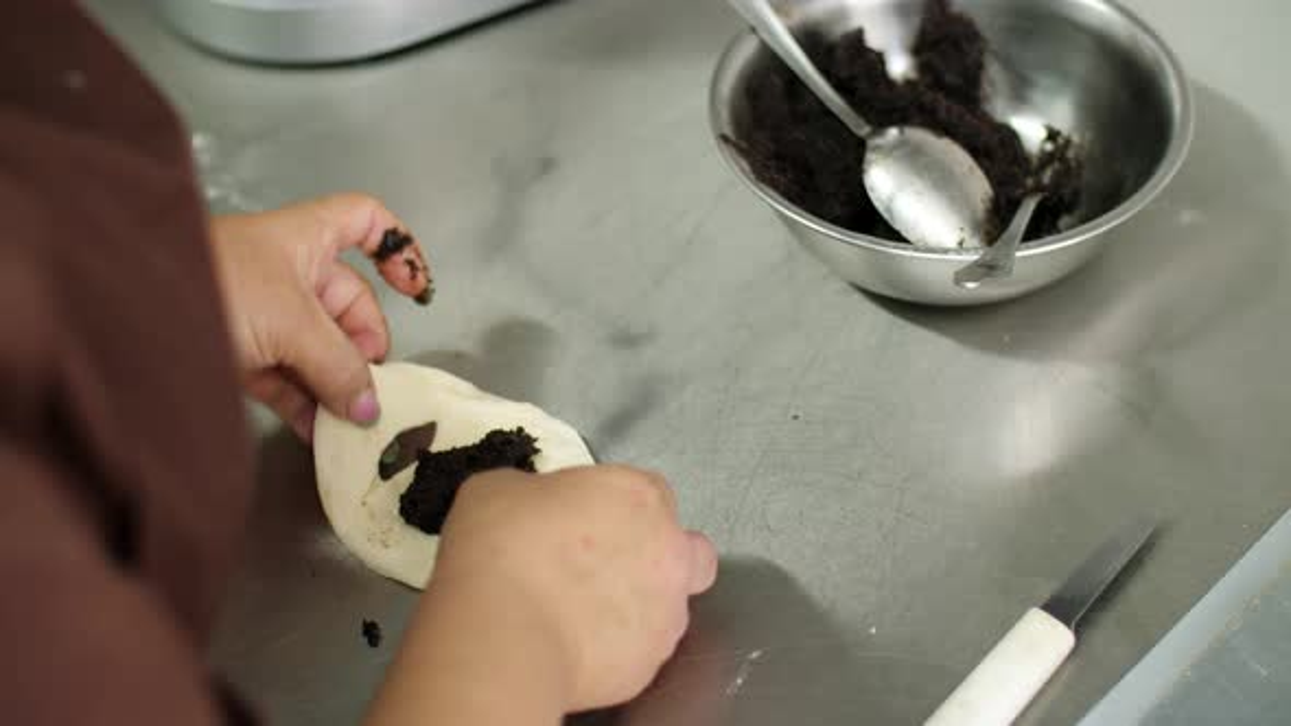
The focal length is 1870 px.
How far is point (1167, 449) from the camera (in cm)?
73.9
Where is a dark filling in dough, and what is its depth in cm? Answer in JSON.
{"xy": [456, 471], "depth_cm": 71.6}
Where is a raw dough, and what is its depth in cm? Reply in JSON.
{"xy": [403, 412], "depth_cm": 75.8}
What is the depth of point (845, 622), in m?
0.69
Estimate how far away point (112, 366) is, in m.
0.48
